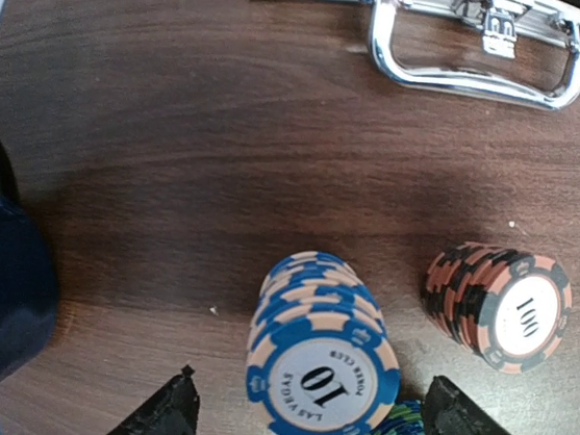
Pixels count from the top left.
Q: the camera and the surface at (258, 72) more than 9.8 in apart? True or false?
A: false
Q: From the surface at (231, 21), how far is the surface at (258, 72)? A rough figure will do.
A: 1 in
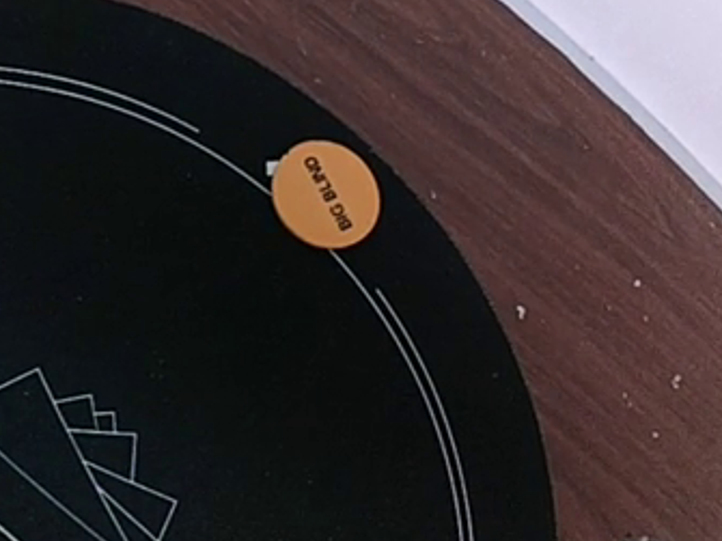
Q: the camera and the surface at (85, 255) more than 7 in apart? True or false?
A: true
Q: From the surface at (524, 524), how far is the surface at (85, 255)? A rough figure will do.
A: 9 in
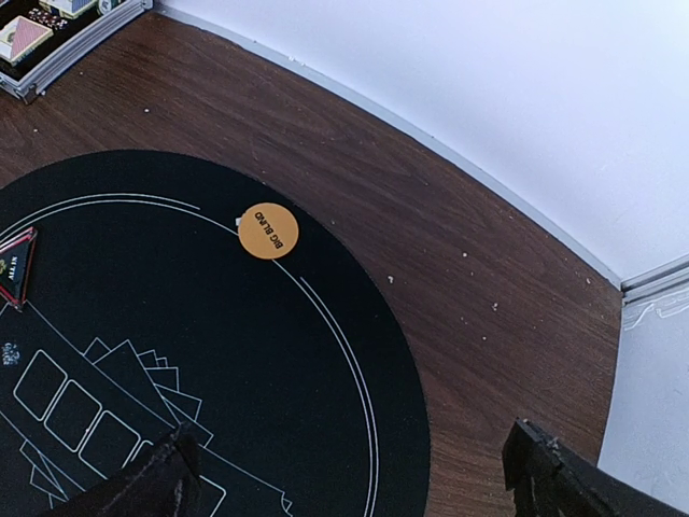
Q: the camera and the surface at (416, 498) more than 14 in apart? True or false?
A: false
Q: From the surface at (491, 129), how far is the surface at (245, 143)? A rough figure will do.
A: 10 in
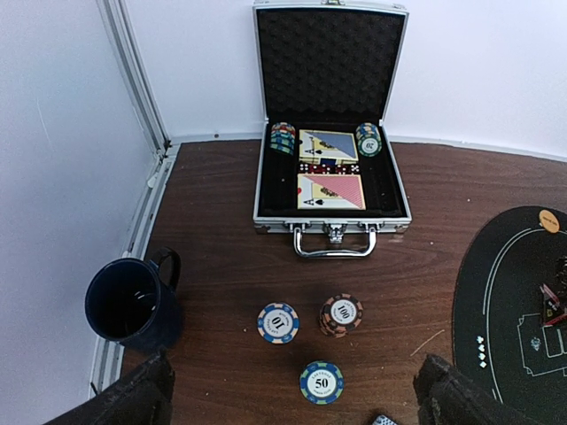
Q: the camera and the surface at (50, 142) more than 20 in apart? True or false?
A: false
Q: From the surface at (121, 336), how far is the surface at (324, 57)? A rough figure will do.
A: 18 in
